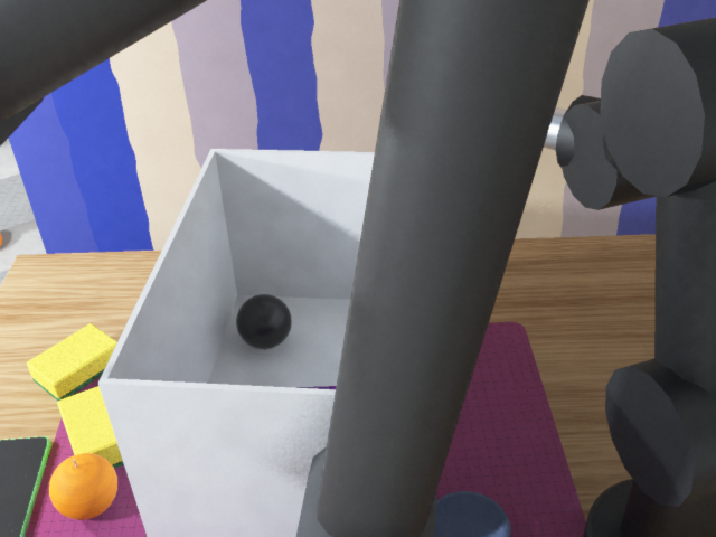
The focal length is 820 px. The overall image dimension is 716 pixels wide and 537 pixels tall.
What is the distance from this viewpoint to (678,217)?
556mm

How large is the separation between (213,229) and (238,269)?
0.11 meters

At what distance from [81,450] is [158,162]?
0.51m

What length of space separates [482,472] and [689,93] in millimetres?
481

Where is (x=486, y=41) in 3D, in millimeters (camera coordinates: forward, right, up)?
(321, 50, 89)

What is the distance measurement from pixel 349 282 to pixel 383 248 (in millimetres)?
650

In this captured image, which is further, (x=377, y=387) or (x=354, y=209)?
(x=354, y=209)

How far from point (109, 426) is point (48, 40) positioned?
1.963ft

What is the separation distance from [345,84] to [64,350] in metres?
0.51

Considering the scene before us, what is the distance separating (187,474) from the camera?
2.358 feet

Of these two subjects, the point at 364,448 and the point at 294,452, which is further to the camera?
the point at 294,452

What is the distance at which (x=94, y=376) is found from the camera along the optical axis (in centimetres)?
96.6

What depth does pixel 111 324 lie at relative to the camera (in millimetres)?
1048

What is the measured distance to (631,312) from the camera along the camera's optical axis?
1.04m

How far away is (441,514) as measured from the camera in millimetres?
796

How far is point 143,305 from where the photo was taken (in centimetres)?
73.7

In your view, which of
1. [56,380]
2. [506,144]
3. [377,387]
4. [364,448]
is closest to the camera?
[506,144]

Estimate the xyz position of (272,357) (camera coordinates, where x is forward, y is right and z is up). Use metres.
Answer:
(0.986, -0.103, -0.107)

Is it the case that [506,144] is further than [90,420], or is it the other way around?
[90,420]

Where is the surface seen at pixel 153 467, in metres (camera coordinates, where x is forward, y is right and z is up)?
(0.716, -0.179, -0.174)

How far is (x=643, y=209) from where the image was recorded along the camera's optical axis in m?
1.28

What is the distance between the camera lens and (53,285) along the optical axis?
1117mm

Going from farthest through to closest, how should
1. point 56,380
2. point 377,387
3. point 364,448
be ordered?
point 56,380
point 364,448
point 377,387
